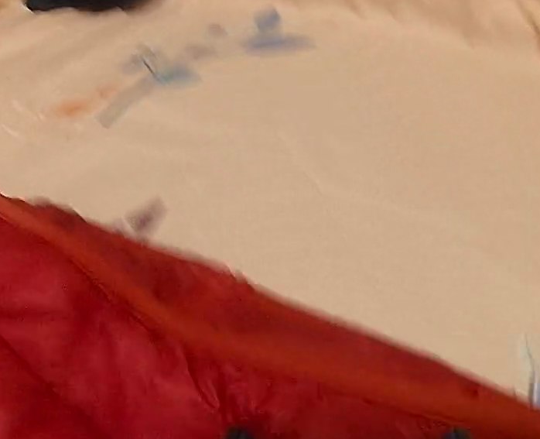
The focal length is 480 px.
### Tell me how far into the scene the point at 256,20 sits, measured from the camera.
I'd say 48.6 cm.

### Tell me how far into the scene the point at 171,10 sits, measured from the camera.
I'd say 54.3 cm.

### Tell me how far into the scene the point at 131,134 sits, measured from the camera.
I'd say 34.0 cm.

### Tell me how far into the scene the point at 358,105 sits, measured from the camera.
I'd say 33.9 cm.

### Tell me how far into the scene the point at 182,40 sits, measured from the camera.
I'd say 46.3 cm.

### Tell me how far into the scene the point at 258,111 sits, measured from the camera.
I'd say 34.3 cm.

